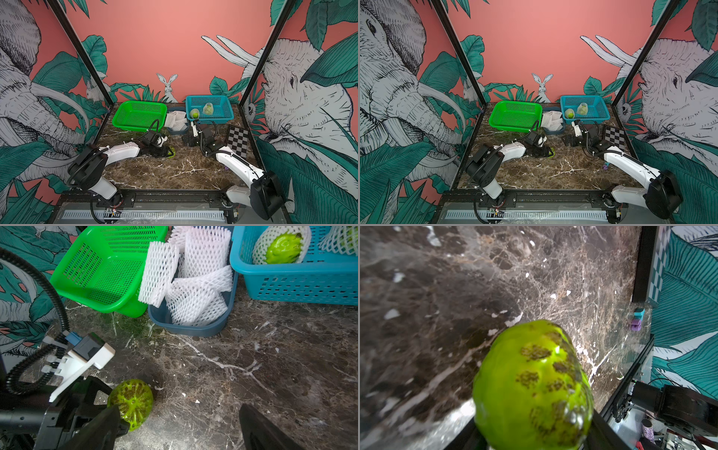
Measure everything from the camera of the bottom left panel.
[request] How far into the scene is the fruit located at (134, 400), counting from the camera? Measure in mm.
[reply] 205 mm
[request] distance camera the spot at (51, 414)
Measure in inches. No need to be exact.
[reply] 6 in
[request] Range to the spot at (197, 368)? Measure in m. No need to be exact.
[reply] 0.25 m
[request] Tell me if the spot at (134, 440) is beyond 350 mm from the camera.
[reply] no
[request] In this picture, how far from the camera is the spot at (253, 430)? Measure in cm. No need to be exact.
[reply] 8 cm
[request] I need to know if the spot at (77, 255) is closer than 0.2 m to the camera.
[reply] no
